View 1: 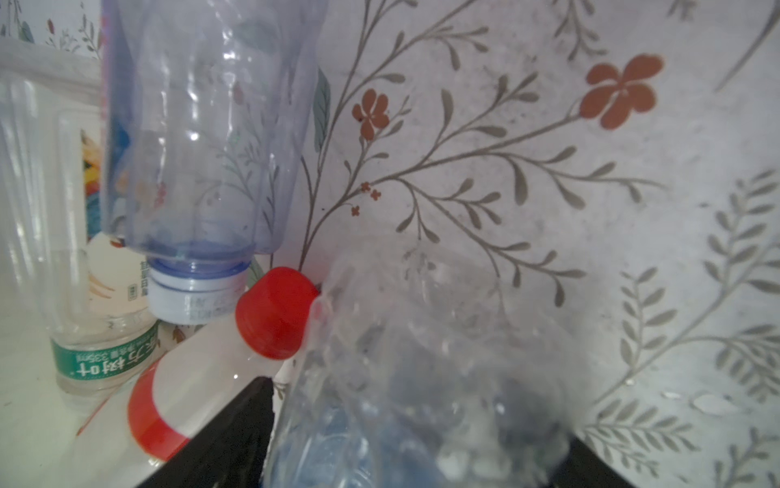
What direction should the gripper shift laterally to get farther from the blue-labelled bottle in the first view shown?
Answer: right
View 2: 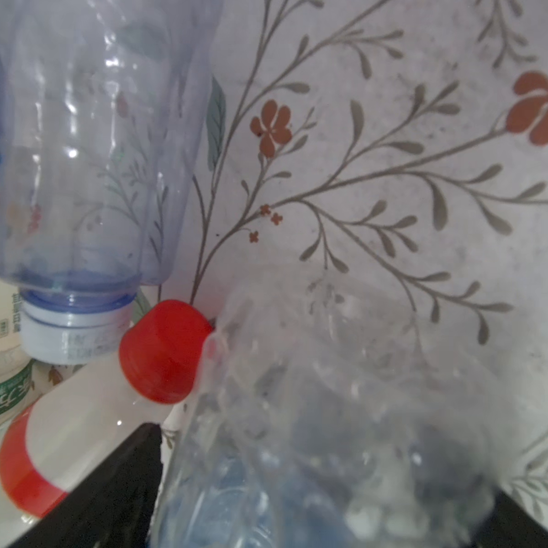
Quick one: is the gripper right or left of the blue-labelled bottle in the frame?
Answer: right
